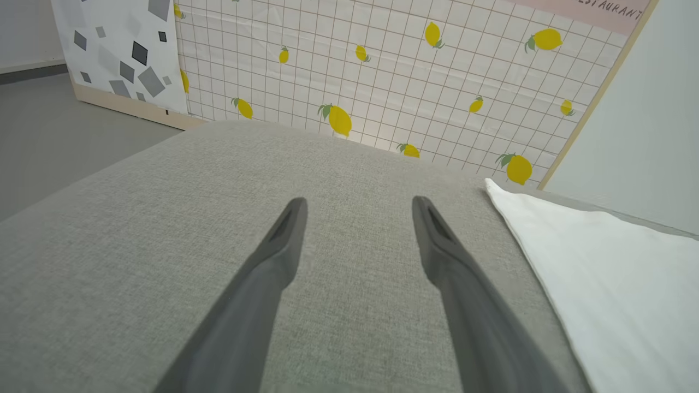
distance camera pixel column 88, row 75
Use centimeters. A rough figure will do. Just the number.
99
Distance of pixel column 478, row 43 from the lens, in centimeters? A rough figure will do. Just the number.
68
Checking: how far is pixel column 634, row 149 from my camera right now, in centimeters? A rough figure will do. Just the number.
85
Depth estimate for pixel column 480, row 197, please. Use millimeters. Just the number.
288
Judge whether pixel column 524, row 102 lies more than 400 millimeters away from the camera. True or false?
true
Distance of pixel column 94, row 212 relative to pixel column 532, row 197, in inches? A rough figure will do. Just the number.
17
